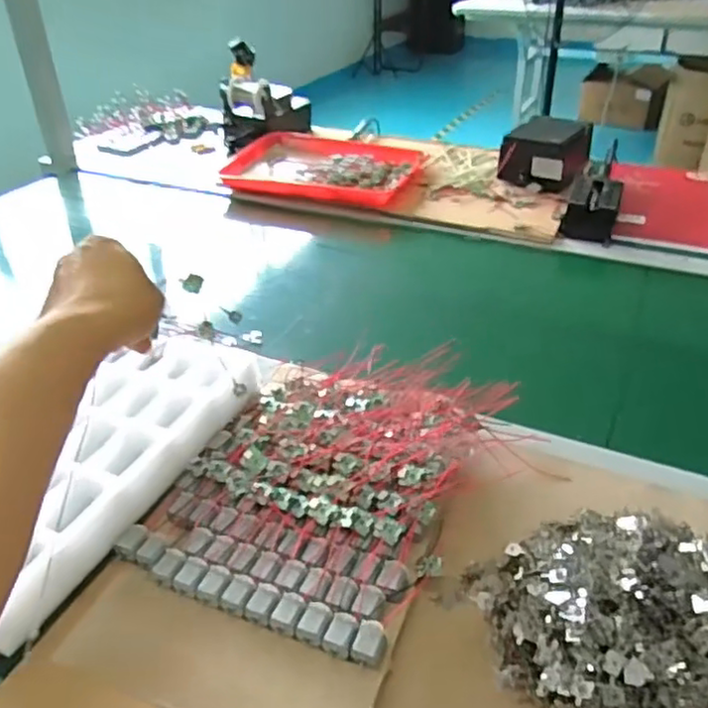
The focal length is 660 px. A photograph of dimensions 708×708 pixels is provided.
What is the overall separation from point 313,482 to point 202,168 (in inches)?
37.69

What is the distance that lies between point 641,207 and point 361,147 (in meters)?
0.524

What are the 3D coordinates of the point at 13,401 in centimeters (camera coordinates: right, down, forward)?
(-17.2, 2.4, 33.1)

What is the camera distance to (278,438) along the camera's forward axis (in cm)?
56.2

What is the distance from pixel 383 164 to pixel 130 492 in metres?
0.841

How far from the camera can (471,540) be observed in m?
0.504

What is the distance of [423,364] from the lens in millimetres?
658

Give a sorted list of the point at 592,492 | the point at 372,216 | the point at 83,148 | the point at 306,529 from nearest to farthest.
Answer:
the point at 306,529, the point at 592,492, the point at 372,216, the point at 83,148

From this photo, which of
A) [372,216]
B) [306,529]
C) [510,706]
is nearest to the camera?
[510,706]

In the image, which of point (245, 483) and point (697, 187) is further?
point (697, 187)

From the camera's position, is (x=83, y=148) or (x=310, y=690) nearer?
(x=310, y=690)

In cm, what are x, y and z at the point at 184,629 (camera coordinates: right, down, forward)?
(-11.5, 18.8, 44.8)

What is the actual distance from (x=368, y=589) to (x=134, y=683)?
0.161m

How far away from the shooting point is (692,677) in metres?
0.403

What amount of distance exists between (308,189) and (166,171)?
374 mm

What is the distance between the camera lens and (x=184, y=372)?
2.102ft

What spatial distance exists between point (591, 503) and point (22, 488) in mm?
418

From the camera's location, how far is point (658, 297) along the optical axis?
867 millimetres

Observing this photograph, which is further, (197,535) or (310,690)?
(197,535)

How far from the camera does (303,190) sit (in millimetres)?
1090

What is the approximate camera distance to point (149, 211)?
46.62 inches

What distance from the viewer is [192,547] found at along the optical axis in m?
0.484

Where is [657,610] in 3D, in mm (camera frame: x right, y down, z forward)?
(198, 167, 427)
